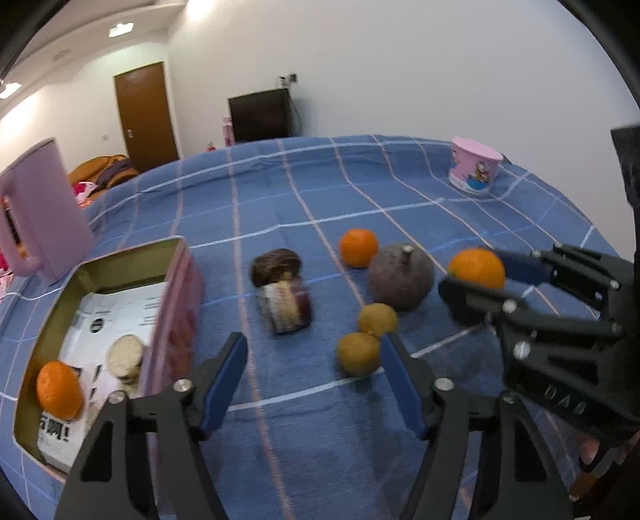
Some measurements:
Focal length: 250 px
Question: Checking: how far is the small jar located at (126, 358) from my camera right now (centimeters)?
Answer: 11.3 centimeters

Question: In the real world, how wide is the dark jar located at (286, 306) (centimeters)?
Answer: 3.2 centimeters

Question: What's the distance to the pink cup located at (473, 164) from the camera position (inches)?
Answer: 12.4 inches

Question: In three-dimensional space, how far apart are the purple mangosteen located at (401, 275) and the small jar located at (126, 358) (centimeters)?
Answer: 18.6 centimeters

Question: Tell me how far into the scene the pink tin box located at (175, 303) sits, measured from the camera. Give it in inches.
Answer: 5.6 inches

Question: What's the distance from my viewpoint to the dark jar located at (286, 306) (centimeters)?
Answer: 14.9 centimeters

